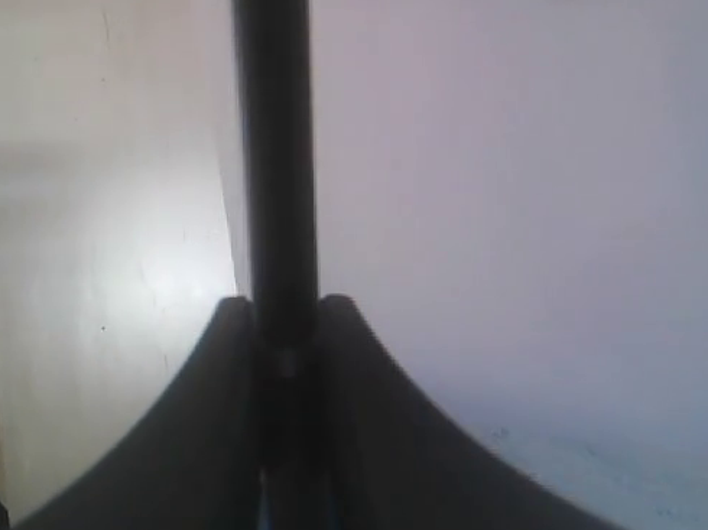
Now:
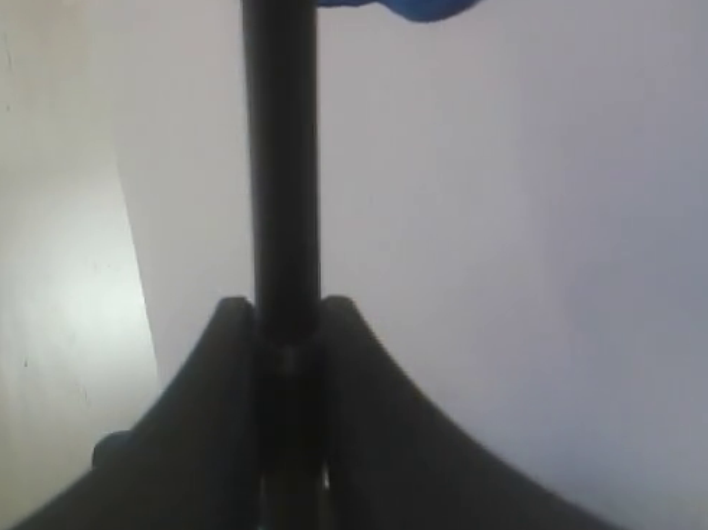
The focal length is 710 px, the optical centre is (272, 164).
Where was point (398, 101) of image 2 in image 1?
[527, 68]
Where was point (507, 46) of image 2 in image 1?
[655, 12]
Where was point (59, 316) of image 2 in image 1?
[142, 282]
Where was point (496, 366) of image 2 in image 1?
[618, 332]
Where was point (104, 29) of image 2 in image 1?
[209, 2]
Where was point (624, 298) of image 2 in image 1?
out of view
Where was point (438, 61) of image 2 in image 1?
[575, 27]
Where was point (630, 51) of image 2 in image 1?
out of view
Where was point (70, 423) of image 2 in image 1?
[146, 386]
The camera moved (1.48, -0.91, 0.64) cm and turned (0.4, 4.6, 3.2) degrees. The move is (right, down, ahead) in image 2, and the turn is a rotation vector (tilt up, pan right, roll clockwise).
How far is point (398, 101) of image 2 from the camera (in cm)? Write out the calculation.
In image 1: (527, 68)
Lens distortion: small
With the camera's turn undone = (527, 68) rotated by (-0.4, -4.6, -3.2) degrees = (459, 63)
Parallax in x = 459 − 398 = 61 px
Pixels from centre = 459 − 272 = 187 px
Depth = (focal length × move right − pixels from centre × move ahead) ÷ parallax = (710 × 1.48 − 187 × 0.64) ÷ 61 = (1050.8 − 119.68) ÷ 61 = 931.12 ÷ 61 = 15.3 cm
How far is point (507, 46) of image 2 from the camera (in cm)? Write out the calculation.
In image 1: (655, 12)
Lens distortion: small
With the camera's turn undone = (655, 12) rotated by (-0.4, -4.6, -3.2) degrees = (575, 4)
Parallax in x = 575 − 507 = 68 px
Pixels from centre = 575 − 272 = 303 px
Depth = (focal length × move right − pixels from centre × move ahead) ÷ parallax = (710 × 1.48 − 303 × 0.64) ÷ 68 = (1050.8 − 193.92) ÷ 68 = 856.88 ÷ 68 = 12.6 cm
